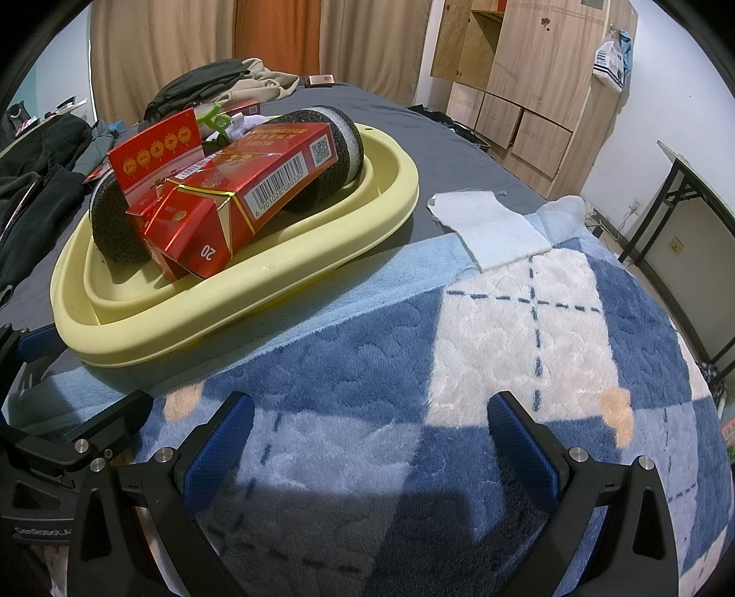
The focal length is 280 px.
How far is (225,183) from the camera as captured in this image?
110mm

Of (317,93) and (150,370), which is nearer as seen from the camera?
(150,370)

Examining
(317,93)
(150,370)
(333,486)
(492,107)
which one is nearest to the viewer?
(333,486)

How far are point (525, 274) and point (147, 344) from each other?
0.616ft

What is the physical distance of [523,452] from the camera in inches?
2.86

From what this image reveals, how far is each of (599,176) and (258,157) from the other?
2.069 metres

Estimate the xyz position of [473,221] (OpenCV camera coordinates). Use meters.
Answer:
(0.064, -0.061, 0.167)

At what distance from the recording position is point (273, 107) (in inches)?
14.24

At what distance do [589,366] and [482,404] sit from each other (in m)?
0.064

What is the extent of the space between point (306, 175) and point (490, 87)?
2.043 metres

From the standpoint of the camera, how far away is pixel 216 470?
6.8 centimetres

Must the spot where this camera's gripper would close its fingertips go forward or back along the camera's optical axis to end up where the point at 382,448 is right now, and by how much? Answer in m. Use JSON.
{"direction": "back", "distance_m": 0.040}

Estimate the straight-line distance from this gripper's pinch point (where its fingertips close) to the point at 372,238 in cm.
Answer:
7.8

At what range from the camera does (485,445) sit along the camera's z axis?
89 mm

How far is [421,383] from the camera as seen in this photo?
103mm

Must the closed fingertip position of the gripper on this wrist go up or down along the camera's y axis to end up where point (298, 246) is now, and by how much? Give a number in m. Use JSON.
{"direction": "up", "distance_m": 0.069}

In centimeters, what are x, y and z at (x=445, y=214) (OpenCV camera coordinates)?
(4.7, -6.5, 16.9)

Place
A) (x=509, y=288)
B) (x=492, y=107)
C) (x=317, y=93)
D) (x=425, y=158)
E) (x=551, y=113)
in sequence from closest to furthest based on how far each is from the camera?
(x=509, y=288) → (x=425, y=158) → (x=317, y=93) → (x=551, y=113) → (x=492, y=107)

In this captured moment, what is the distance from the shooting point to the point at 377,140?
7.26 inches

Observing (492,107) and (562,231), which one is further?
(492,107)

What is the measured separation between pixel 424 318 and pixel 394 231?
2.19 inches

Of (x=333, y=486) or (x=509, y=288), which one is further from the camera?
(x=509, y=288)

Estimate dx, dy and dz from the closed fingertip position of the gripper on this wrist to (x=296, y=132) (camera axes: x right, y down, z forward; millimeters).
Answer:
(-42, -139, 3)

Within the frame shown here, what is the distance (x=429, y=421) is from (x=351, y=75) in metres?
2.187

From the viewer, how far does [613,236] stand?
1266 mm

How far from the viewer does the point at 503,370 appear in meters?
0.106

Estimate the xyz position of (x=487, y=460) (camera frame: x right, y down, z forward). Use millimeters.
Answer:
(40, 49, 86)
